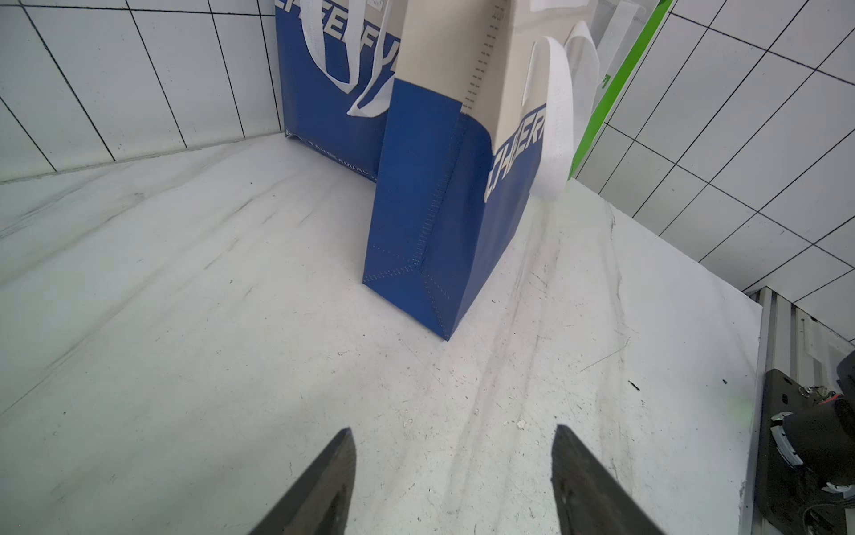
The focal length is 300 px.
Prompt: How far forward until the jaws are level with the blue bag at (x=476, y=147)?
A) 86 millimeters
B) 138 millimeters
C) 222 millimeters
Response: B) 138 millimeters

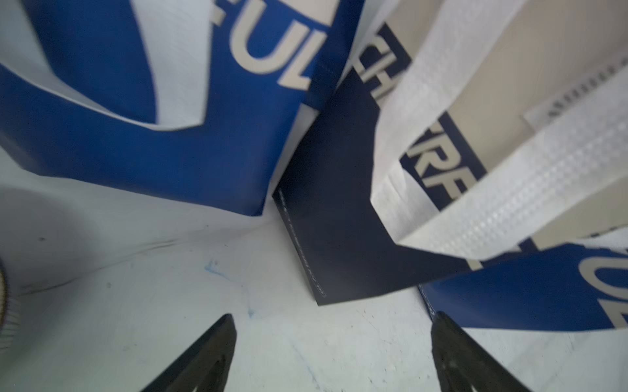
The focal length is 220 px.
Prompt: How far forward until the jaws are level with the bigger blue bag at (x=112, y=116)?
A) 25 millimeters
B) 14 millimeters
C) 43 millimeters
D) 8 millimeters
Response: C) 43 millimeters

